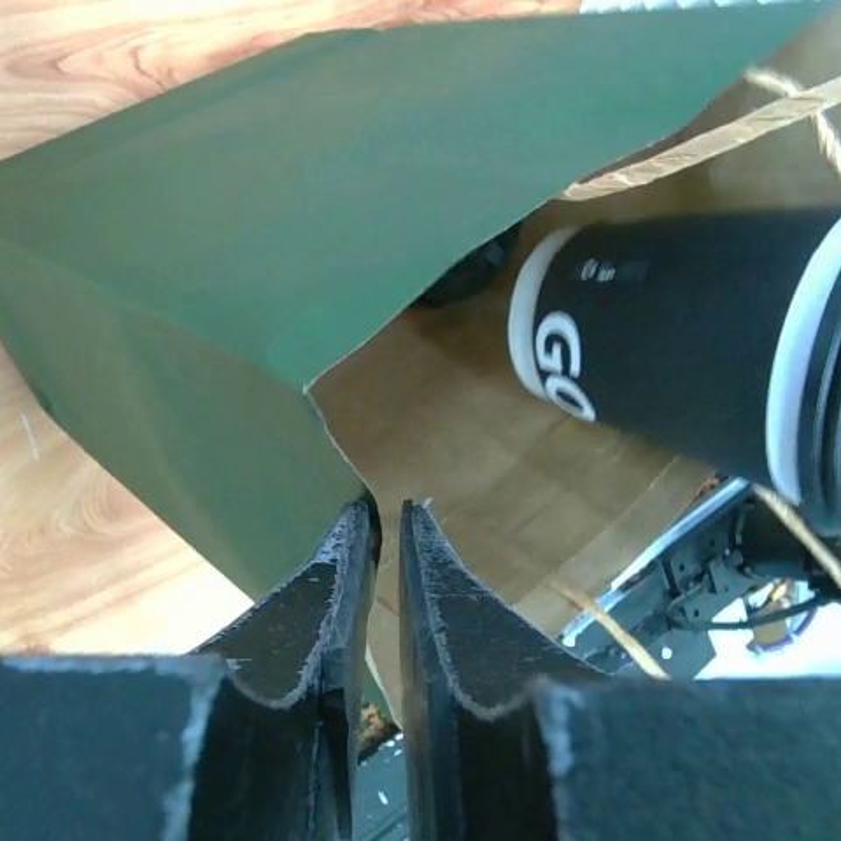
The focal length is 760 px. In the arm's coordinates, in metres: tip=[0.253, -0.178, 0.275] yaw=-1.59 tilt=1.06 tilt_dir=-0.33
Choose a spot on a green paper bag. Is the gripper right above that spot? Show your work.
Green paper bag: at (200, 249)
Going straight down, the gripper lands at: (128, 500)
Gap right in the image ≈ -0.026 m (measured parallel to the ground, though from here the point appears right of the landing spot)
Gap up in the image ≈ 0.064 m
Image right, in the arm's axes = (cos(yaw), sin(yaw)) = (cos(-1.59), sin(-1.59)) = (-0.019, -1.000)
Image up, in the arm's axes = (-sin(yaw), cos(yaw)) = (1.000, -0.019)
Move = gap right × image right + gap up × image up = -0.026 × (-0.019, -1.000) + 0.064 × (1.000, -0.019) = (0.064, 0.025) m
Target = tip + move = (0.253, -0.178) + (0.064, 0.025) = (0.317, -0.153) m
Length of the move = √(0.064² + 0.025²) = 0.069 m
Lined up (within 0.02 m)? 0.069 ≥ 0.02, so no
